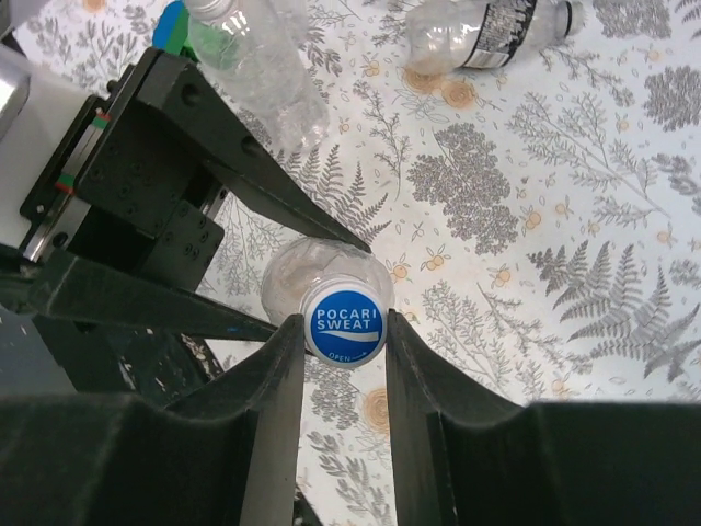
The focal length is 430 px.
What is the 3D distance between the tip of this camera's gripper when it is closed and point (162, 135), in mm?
103

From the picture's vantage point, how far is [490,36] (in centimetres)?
36.9

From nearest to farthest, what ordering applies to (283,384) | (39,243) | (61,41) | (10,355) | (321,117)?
(283,384) < (39,243) < (321,117) < (10,355) < (61,41)

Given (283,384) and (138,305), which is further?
(138,305)

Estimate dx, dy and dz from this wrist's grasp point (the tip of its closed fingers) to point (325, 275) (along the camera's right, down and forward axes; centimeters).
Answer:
(-0.8, -1.6, 1.6)

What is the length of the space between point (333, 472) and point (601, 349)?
0.263 meters

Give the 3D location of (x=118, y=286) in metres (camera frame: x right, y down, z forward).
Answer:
(-0.083, 0.007, 0.152)

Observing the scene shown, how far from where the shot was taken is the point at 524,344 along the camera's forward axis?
1.252 ft

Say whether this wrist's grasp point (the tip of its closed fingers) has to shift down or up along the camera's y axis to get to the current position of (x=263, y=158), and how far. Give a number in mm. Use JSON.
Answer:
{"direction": "up", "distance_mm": 66}

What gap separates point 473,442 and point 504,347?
1.195 feet

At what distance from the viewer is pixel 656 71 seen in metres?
0.392

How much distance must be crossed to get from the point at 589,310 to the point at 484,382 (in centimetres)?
11.2

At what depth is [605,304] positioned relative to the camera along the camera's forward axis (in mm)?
375

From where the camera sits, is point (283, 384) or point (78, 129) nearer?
point (283, 384)

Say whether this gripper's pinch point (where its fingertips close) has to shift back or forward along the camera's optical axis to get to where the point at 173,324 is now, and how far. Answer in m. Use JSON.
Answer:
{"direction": "forward", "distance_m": 0.022}

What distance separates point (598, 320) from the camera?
37.4 centimetres

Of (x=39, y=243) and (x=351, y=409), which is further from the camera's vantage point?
(x=351, y=409)

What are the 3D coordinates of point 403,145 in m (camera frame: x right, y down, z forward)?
(0.052, -0.120, 0.422)

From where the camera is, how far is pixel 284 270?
19.7cm

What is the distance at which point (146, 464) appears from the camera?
36 mm

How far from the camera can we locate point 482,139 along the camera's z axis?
0.410 metres

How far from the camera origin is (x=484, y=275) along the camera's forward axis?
1.293ft

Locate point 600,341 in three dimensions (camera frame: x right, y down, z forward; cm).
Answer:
(21.8, 6.4, 37.2)

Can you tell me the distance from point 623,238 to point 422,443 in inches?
15.58

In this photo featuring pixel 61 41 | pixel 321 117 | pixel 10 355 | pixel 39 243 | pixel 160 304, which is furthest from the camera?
pixel 61 41

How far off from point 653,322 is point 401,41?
0.355m

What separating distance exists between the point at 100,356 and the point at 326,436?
0.832 ft
